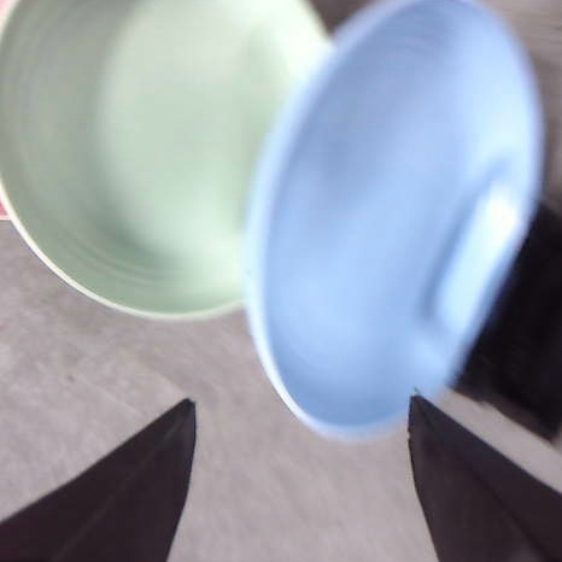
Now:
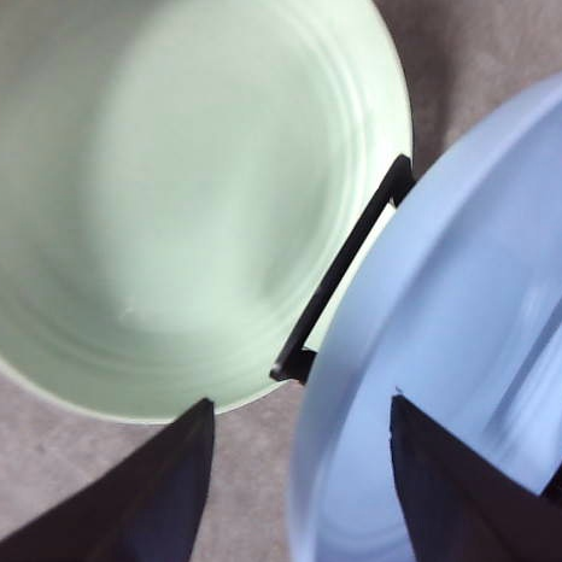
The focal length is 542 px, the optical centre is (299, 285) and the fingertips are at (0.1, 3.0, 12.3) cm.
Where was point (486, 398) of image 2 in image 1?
[413, 289]
